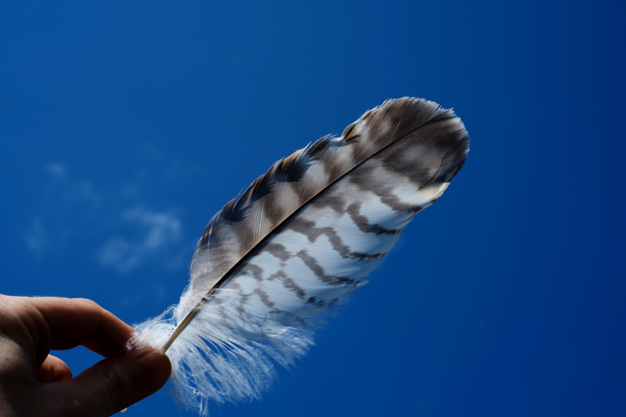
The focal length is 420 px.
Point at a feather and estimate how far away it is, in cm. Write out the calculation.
Location: (300, 248)
Endpoints: (173, 381), (441, 107)
Size in the image = sqrt((441 - 173)^2 + (381 - 107)^2) = 383 px
Real size: about 15.0 cm
Distance = focal length * real size / size in the image = 420 * 15.0 / 383 = 16.4 cm
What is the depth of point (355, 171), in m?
0.163
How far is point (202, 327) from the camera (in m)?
0.160
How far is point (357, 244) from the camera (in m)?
0.162
